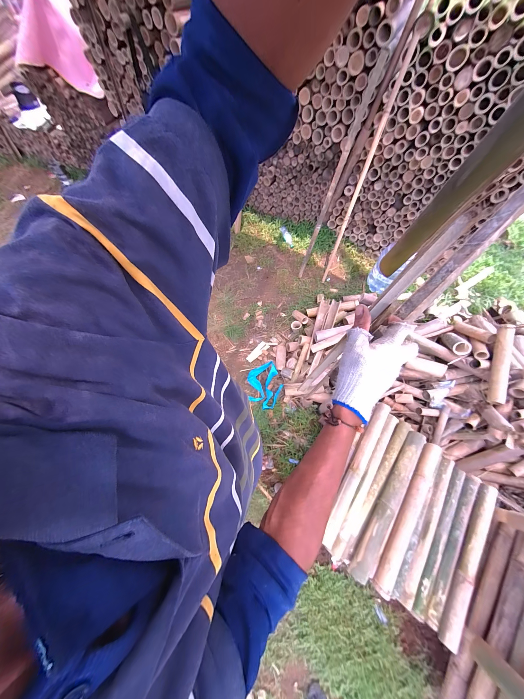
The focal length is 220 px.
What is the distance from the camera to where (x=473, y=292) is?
1743mm

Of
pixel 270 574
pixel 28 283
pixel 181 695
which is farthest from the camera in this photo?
pixel 270 574

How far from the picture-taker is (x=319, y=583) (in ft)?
3.860

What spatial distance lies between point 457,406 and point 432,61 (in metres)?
1.784

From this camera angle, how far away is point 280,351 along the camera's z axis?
1.649m

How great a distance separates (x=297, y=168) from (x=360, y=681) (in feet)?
10.098

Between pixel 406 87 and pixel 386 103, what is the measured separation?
9.7 cm

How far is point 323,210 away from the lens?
1.571 meters

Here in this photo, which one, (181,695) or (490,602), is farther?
(490,602)

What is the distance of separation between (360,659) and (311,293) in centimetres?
214.4

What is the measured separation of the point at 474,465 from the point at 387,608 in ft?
2.984

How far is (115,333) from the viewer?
6.30 inches

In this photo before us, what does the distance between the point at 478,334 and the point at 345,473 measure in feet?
3.924

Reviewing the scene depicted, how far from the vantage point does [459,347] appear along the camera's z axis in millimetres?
1286

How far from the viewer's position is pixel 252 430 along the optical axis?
0.515 metres

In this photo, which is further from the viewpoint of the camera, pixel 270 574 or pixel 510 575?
pixel 510 575

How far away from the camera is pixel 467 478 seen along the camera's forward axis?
4.080 ft

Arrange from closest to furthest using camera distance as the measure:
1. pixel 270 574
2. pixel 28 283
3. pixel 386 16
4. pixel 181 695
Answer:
pixel 28 283 < pixel 181 695 < pixel 270 574 < pixel 386 16

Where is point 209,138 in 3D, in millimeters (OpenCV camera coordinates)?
(-38, -154, 162)

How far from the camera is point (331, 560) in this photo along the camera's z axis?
120.9cm

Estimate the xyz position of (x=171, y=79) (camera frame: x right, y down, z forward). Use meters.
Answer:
(-0.062, -0.185, 0.153)

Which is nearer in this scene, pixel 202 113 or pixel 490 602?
pixel 202 113

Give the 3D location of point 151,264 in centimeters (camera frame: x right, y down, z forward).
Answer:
(-8.3, -6.4, 16.8)
